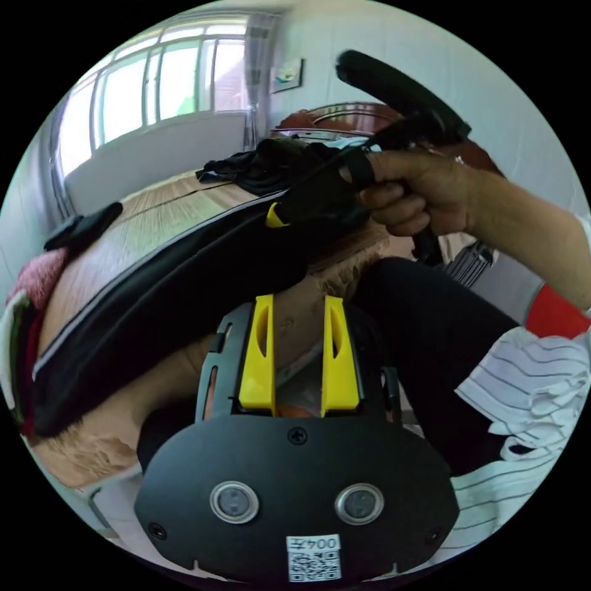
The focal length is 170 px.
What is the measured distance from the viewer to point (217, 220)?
18.38 inches

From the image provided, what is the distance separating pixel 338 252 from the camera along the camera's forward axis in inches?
18.85

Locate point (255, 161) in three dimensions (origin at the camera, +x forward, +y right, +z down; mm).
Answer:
(914, -291, -941)

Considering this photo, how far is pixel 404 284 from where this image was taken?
0.395 metres

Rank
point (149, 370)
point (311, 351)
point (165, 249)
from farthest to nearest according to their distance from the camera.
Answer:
1. point (311, 351)
2. point (165, 249)
3. point (149, 370)

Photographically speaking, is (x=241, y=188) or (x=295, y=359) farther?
(x=241, y=188)

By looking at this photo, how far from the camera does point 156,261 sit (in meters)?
0.347

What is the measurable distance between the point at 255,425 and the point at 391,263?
0.538 metres

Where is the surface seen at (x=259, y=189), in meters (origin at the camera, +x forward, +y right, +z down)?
(0.819, -0.214, -0.614)

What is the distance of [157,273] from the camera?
0.329 meters

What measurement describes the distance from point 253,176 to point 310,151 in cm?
41.4

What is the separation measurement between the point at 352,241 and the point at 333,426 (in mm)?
546

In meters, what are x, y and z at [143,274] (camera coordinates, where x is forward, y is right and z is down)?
(0.319, -0.380, -0.067)

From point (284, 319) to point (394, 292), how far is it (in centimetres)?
29.1

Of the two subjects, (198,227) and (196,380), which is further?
(198,227)

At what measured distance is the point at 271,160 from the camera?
857mm

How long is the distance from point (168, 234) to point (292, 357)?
0.646 meters

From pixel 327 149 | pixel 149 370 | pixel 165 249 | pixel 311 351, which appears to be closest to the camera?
pixel 149 370

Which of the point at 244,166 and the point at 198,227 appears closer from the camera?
the point at 198,227

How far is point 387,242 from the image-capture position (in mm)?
583

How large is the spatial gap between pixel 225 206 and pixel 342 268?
2.032ft

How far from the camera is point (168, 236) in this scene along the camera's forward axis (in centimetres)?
51.8

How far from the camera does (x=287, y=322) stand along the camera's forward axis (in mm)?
390
